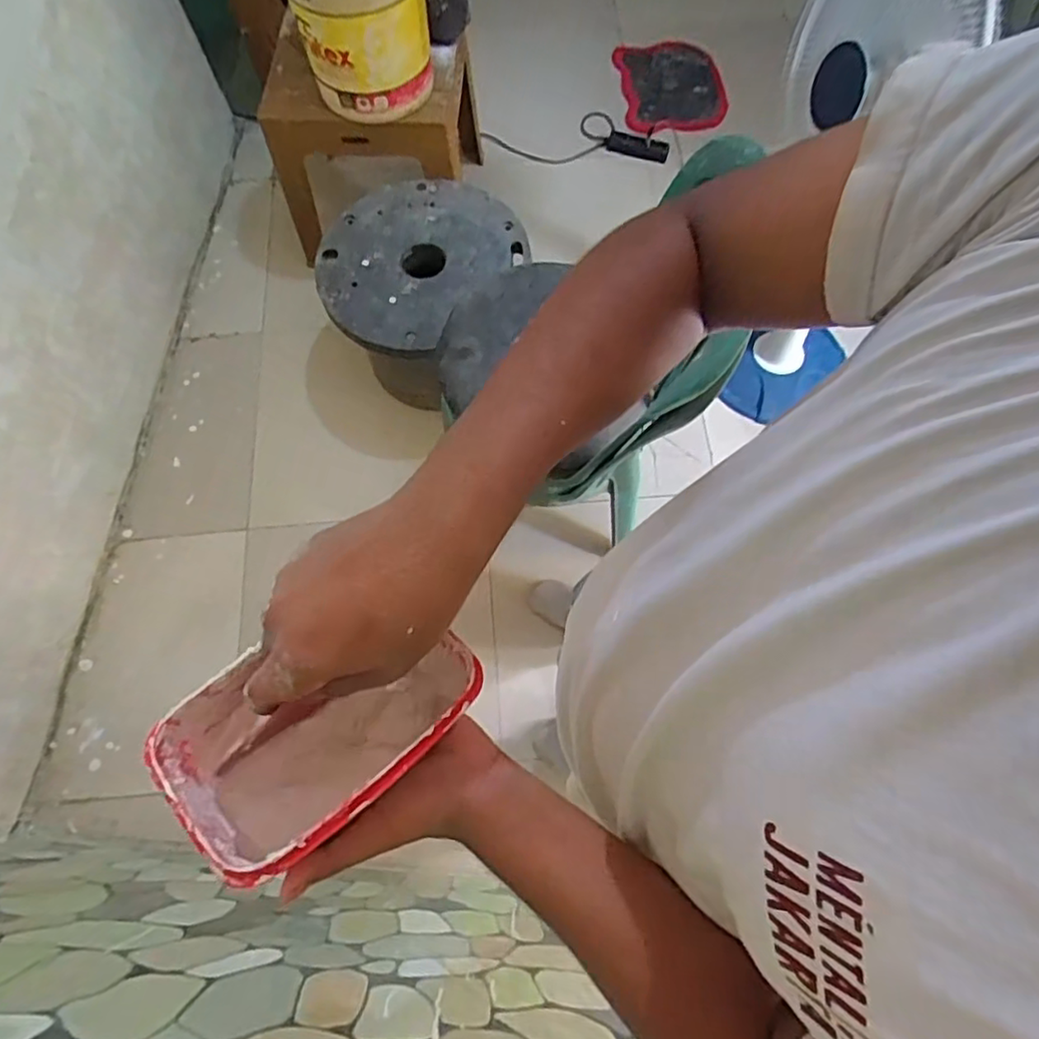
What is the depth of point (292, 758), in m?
0.310
